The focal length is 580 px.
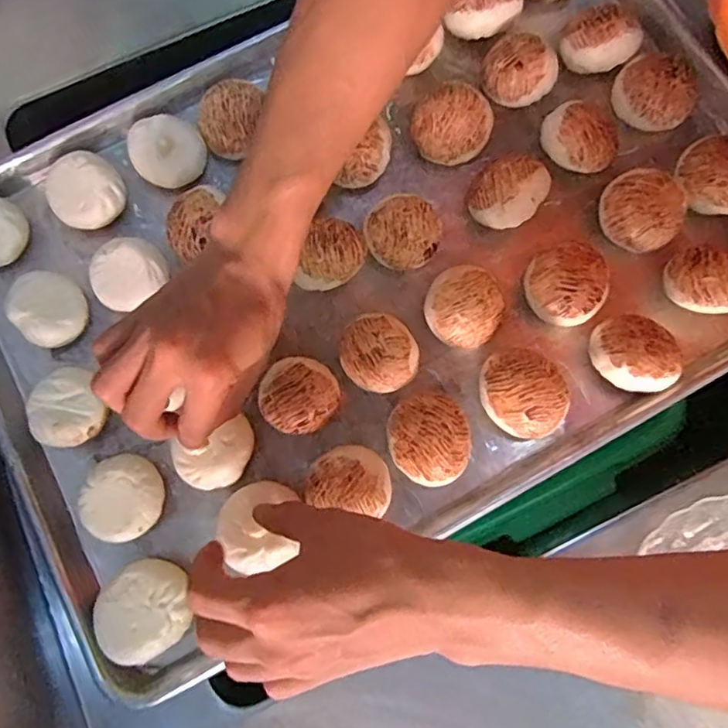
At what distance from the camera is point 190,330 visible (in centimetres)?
30.2

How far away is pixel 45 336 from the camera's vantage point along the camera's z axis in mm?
402

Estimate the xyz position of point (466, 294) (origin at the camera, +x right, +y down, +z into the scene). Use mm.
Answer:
(70, -48, 397)

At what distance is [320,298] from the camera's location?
17.15 inches

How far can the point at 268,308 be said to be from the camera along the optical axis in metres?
0.330

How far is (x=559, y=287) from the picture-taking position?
0.401 m

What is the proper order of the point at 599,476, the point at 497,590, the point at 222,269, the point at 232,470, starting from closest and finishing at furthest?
the point at 497,590
the point at 222,269
the point at 232,470
the point at 599,476

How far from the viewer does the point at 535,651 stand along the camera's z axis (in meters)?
0.269

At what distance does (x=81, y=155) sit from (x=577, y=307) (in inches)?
15.02

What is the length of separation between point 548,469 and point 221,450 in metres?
0.218

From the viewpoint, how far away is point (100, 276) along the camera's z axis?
16.16 inches

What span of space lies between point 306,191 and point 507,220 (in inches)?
6.56

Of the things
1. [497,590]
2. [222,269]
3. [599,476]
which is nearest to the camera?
[497,590]

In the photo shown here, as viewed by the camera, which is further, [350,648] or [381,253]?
[381,253]

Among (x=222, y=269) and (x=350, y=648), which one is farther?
(x=222, y=269)

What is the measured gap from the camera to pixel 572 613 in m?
0.259

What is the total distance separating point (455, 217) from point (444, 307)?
0.092m

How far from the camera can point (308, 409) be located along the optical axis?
1.286ft

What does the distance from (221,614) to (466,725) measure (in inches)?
8.35

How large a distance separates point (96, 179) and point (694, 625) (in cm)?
45.4

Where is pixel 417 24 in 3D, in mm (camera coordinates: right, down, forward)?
(31, -200, 331)

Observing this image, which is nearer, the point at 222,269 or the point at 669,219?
the point at 222,269

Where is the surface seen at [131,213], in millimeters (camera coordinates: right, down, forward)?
(-186, -121, 451)
